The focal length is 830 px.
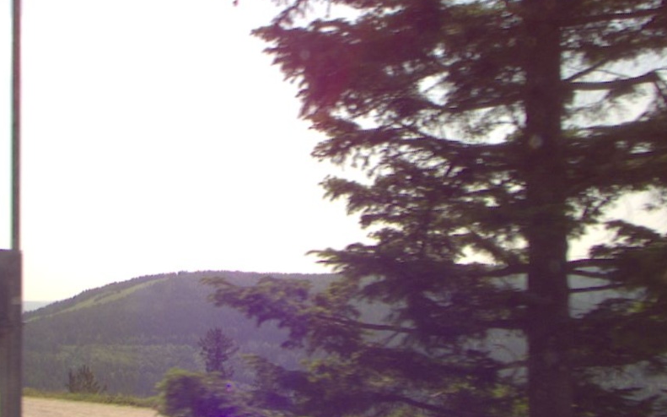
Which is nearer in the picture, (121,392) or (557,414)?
(557,414)

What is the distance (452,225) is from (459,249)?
1.58 meters

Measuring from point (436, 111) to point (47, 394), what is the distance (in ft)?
222

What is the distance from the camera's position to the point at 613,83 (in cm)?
739

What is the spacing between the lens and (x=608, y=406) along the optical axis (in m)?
7.37

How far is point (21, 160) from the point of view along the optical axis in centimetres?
633

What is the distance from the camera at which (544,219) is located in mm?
5939

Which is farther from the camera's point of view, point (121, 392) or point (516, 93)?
point (121, 392)

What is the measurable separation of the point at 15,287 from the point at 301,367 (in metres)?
4.56

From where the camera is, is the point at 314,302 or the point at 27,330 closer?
the point at 27,330

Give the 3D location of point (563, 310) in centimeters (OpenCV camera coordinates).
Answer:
(180, 78, 681)

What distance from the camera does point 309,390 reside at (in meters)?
8.36

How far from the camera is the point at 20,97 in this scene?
6.37m

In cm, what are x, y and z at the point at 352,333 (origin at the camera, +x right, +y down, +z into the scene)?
(18, 129, 896)

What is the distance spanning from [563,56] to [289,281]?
3753mm

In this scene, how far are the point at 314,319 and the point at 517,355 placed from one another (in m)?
2.11

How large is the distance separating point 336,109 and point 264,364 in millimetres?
3353

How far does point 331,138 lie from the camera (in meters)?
9.78

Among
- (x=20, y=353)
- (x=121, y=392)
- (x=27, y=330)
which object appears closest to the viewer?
(x=20, y=353)

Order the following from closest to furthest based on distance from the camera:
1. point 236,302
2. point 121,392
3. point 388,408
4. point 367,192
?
point 236,302, point 388,408, point 367,192, point 121,392

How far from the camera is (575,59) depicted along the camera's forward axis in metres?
6.78

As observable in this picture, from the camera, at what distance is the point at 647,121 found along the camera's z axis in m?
7.82

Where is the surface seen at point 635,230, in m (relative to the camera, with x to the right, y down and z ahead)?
(3.05, 0.24, 8.97)
